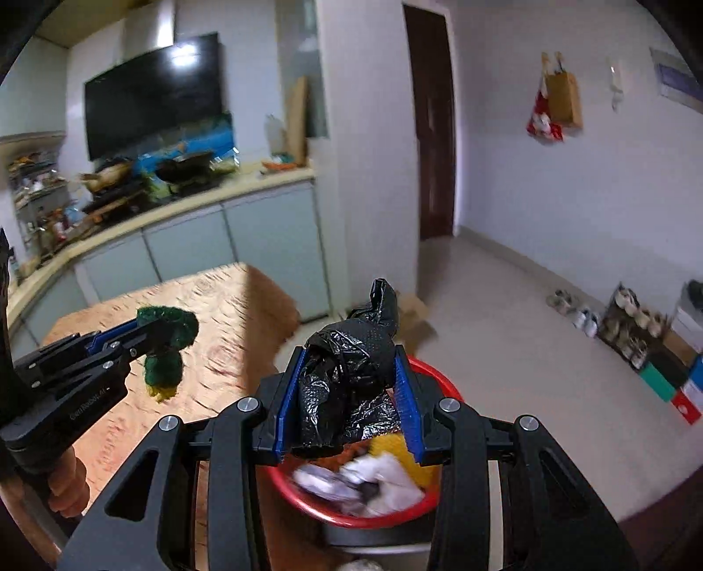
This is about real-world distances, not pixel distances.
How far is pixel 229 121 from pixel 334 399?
1608 mm

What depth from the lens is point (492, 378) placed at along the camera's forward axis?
0.99 m

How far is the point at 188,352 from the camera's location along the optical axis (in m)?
0.33

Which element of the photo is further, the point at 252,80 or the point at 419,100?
the point at 419,100

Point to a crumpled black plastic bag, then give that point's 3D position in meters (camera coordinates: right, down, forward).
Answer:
[347, 373], at (-0.001, 0.035, 0.107)

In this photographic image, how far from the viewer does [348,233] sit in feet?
3.02

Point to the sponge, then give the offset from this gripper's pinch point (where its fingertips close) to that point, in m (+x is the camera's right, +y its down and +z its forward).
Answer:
(164, 351), offset (-0.127, 0.006, 0.020)

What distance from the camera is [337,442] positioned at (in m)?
0.09

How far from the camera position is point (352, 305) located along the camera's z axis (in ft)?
3.58

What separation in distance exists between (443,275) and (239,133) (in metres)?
1.54

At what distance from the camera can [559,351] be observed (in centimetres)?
102.0

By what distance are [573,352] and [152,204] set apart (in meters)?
2.15

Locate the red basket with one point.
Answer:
[360, 514]

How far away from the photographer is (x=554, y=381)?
0.89 metres

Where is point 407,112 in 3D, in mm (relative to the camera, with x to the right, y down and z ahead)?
(200, -607, 774)

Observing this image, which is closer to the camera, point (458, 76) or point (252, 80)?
point (252, 80)

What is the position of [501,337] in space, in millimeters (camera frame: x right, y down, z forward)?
(758, 242, 1180)

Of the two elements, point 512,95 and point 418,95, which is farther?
point 418,95

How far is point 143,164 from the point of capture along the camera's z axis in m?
1.08

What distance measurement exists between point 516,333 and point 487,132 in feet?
4.74
